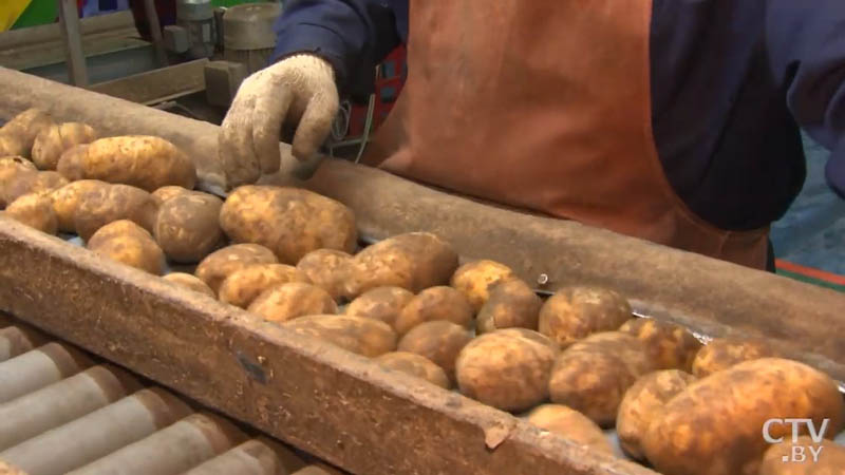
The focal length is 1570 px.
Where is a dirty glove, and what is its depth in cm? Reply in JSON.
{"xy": [274, 109], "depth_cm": 158.8}
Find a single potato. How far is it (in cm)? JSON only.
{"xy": [287, 221], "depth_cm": 148.5}
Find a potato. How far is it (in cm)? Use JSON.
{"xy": [136, 163], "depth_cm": 156.8}
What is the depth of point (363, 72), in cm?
179.1
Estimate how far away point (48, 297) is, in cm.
134.5
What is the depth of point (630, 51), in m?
1.531
